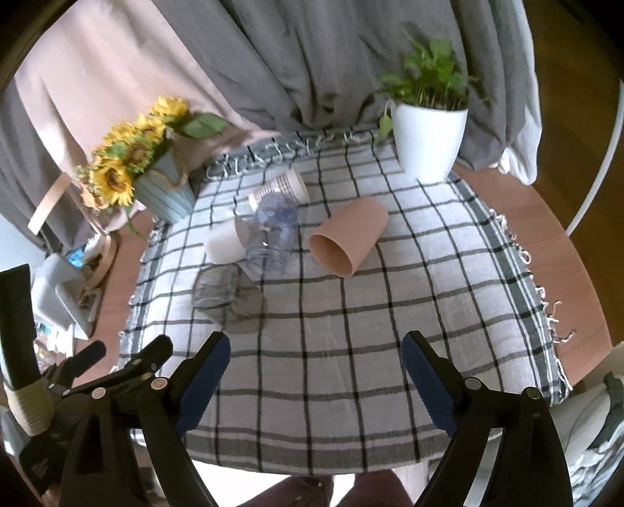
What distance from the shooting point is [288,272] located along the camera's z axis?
0.349 meters

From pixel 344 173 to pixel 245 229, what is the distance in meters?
0.233

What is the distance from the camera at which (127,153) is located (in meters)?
0.280

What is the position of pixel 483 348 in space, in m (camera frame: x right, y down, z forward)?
(0.206, 0.098, 0.229)

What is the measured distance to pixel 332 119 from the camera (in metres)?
0.468

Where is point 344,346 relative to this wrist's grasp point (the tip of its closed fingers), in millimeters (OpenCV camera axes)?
(34, 57, 146)

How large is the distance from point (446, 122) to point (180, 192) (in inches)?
20.79

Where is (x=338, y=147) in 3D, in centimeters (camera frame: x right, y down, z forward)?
(5.5, -27.6, 50.0)

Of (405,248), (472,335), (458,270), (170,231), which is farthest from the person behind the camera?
(170,231)

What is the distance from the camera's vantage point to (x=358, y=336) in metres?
0.278

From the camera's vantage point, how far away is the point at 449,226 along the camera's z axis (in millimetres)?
334

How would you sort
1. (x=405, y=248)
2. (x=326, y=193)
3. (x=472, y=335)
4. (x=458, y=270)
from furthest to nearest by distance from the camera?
(x=326, y=193), (x=405, y=248), (x=458, y=270), (x=472, y=335)

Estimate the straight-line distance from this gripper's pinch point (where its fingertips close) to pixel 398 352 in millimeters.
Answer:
171

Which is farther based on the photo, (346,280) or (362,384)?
(346,280)

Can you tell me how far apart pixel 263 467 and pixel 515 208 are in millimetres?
580

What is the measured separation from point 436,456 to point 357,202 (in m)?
0.338

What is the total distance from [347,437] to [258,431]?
105 millimetres

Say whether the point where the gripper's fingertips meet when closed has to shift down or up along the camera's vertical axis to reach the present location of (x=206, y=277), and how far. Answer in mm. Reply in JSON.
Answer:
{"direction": "up", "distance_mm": 25}

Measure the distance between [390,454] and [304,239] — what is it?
323 millimetres

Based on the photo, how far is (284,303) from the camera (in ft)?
1.059

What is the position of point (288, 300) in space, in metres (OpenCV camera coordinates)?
(-0.035, 0.044, 0.324)

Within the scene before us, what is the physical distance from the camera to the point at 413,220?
35.4 cm

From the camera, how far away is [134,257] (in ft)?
1.556

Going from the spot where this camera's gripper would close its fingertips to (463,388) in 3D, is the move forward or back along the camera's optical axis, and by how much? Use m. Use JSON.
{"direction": "back", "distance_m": 0.065}

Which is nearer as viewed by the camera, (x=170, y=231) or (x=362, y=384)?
(x=362, y=384)

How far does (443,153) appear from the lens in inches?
13.24

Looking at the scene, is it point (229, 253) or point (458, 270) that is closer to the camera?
point (458, 270)
